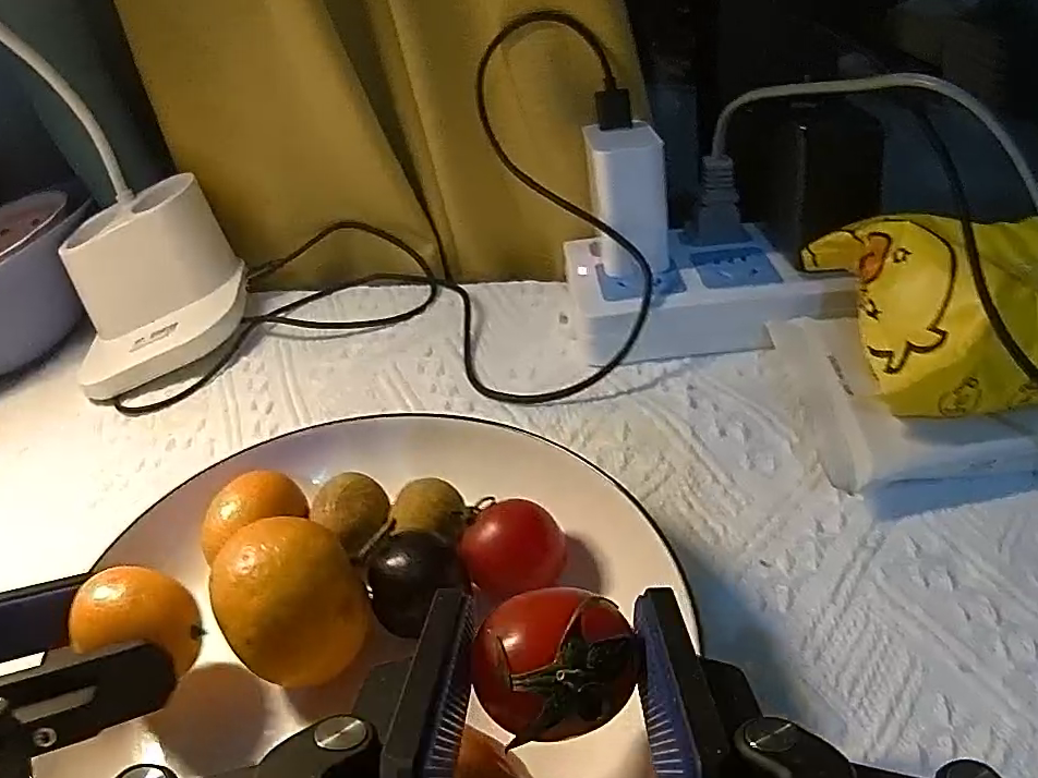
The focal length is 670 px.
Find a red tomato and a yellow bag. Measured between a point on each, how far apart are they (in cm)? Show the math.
Red tomato: pixel (557, 660), depth ≈ 10.3 cm
Yellow bag: pixel (939, 361), depth ≈ 18.2 cm
Offset in the image plane ≈ 13.2 cm
Depth offset = 18.2 - 10.3 = 7.9 cm
Straight-line distance = √(offset in the image plane² + depth offset²) = √(13.2² + 7.9²) = 15.4 cm
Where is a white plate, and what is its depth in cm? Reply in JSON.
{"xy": [224, 719], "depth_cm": 15.7}
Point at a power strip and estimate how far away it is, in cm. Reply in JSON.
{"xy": [714, 301], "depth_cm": 25.8}
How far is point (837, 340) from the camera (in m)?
0.23
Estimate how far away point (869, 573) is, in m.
0.18
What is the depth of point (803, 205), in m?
0.24
